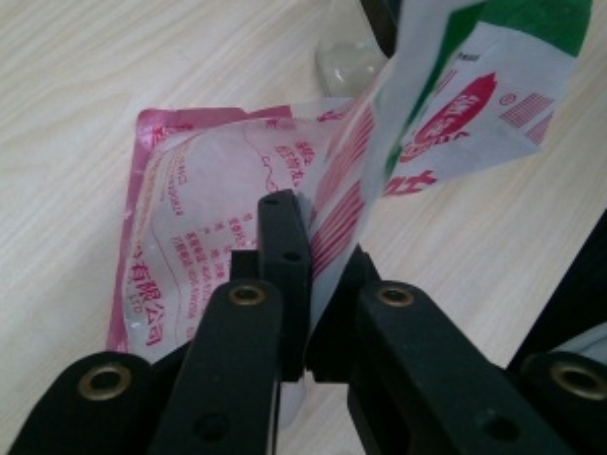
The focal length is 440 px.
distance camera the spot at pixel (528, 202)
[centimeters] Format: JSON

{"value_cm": 26.2}

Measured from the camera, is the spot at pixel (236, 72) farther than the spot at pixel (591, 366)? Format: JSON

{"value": true}

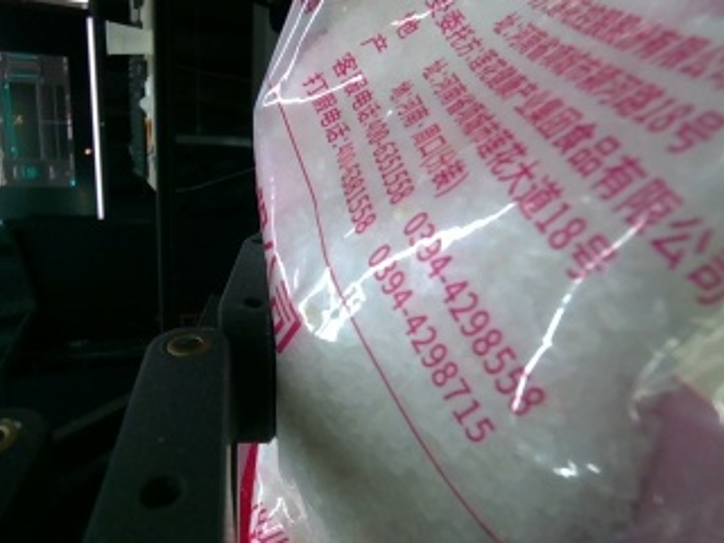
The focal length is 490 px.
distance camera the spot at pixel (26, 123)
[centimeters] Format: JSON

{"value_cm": 137.5}

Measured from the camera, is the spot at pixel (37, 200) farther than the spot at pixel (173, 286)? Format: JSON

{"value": true}

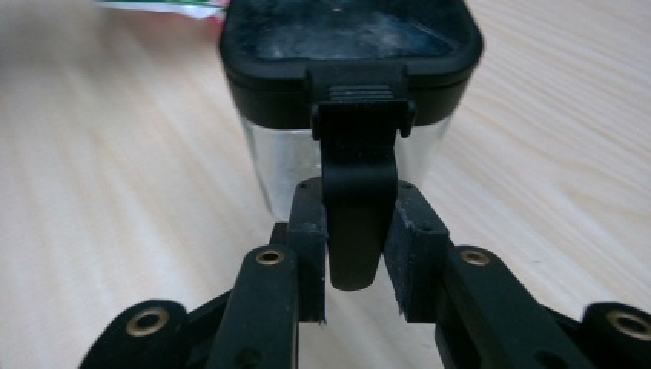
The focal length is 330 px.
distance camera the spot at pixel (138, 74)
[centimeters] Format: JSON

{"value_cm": 21.5}

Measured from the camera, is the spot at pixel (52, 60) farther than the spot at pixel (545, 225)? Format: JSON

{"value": true}

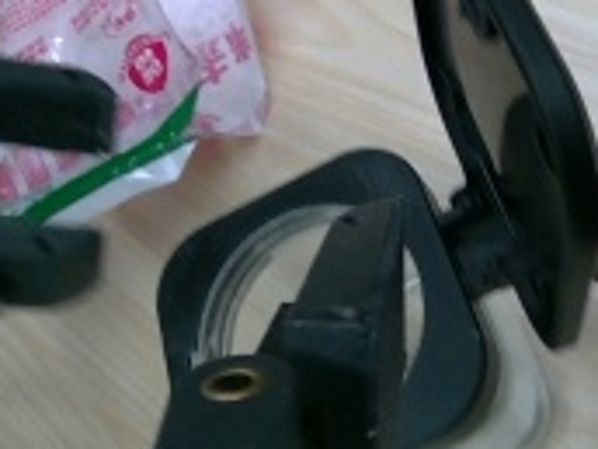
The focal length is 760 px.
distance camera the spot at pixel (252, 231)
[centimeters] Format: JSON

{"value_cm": 19.2}

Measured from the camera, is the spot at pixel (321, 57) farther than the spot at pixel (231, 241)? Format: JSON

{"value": true}

